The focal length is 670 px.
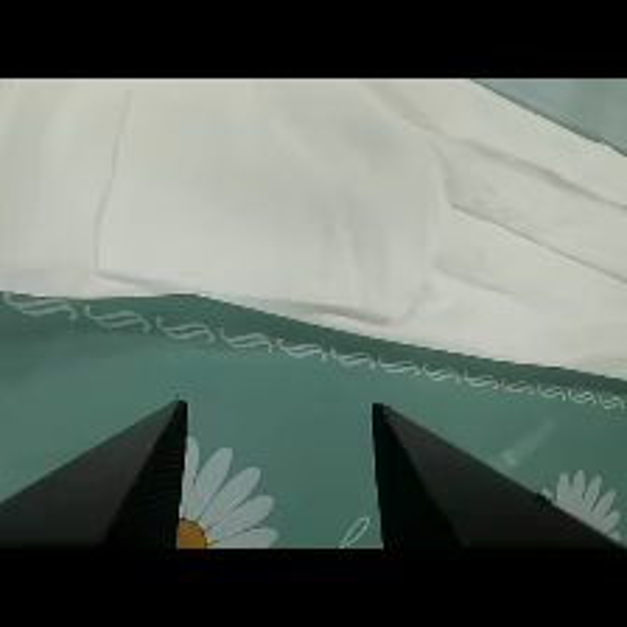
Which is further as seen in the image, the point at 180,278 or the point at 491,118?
the point at 491,118

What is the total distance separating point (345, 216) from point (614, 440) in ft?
0.957

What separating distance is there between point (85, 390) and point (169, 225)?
0.288ft

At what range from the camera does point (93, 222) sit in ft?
1.011

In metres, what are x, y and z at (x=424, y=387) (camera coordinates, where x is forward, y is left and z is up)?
(0.412, -0.081, -0.039)

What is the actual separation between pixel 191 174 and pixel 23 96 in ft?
0.270

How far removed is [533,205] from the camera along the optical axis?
0.445m

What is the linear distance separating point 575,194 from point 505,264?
3.07 inches

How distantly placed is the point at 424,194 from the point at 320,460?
0.168 metres

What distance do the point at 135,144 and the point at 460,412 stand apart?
10.07 inches

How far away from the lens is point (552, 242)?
0.459 m

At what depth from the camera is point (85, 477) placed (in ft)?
0.281

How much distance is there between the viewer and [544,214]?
452mm

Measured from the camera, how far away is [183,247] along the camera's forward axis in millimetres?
330

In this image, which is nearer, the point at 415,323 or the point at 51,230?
the point at 51,230

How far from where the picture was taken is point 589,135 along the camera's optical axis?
463 mm

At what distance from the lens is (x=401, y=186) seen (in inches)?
15.49

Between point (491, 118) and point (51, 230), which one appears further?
point (491, 118)

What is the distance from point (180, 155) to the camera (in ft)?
1.071

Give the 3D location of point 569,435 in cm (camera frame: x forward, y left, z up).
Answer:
(48.3, -19.9, -8.0)

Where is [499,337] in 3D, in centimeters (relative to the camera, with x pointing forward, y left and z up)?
(44.2, -13.6, -0.9)
